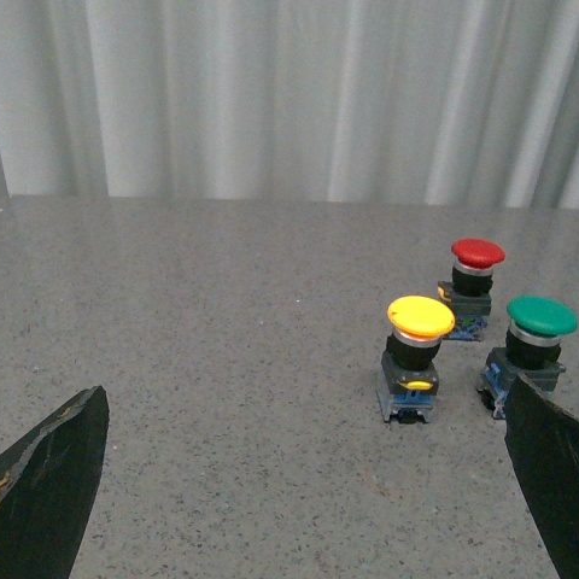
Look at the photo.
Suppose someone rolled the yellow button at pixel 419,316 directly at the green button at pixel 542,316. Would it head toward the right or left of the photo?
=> right
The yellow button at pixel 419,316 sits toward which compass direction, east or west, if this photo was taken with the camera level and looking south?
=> west
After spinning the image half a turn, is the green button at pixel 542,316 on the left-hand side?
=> yes
